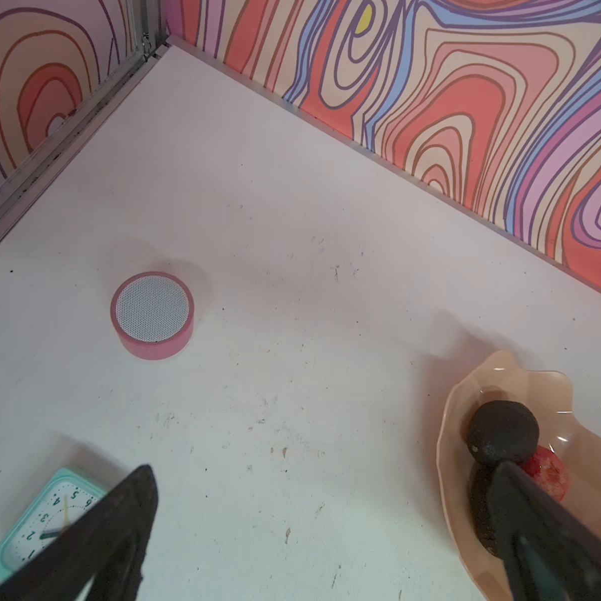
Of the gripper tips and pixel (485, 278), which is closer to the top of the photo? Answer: Pixel (485, 278) is nearer the top of the photo than the gripper tips.
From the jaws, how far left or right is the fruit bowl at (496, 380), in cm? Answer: Close to 21.4 centimeters to the right.
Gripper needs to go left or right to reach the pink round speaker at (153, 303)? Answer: Should be left.
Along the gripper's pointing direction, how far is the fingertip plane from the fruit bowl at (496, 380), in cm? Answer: The fruit bowl at (496, 380): 25.2 centimeters.
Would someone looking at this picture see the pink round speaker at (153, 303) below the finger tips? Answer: No.
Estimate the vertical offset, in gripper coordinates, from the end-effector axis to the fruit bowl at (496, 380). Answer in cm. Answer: The up/down move of the end effector in its own frame that lines it up with the fruit bowl at (496, 380) is 17.6 centimeters down.
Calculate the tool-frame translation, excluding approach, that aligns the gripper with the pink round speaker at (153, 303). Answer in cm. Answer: It's 13.4 centimeters to the left and 4.0 centimeters down.
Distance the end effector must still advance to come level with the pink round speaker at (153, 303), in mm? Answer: It's 183 millimeters.
